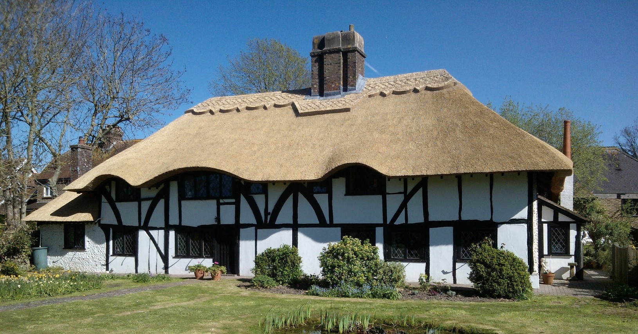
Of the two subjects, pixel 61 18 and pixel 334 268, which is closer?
pixel 334 268

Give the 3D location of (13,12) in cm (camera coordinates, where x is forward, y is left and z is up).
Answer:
(1587, 945, 477)

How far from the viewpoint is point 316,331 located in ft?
30.8

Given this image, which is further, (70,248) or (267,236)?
(70,248)

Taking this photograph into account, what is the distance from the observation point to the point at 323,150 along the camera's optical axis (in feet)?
53.4

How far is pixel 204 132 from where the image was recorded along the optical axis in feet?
63.8

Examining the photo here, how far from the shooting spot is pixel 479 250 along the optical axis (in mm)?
12867

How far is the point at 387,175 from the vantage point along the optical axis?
47.3ft

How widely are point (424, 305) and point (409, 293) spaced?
1.73 metres

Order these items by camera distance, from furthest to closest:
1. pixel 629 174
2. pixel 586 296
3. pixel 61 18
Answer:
1. pixel 629 174
2. pixel 61 18
3. pixel 586 296

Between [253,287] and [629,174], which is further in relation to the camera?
[629,174]

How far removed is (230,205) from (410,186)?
20.1 feet

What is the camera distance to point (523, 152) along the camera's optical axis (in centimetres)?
1390

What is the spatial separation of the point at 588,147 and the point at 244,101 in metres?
21.5

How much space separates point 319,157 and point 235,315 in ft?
22.0

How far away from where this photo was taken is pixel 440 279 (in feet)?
48.9

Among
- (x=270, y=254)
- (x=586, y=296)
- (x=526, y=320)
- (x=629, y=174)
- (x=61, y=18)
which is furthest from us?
(x=629, y=174)

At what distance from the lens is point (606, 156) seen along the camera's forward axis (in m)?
34.0

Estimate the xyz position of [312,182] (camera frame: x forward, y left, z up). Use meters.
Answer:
(16.22, 0.19, -0.48)

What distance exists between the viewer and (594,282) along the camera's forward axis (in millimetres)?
16016

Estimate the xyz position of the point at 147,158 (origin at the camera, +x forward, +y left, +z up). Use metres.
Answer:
(18.62, 6.22, 0.31)

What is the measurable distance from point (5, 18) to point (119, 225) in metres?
7.95

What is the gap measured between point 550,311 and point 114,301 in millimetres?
9849
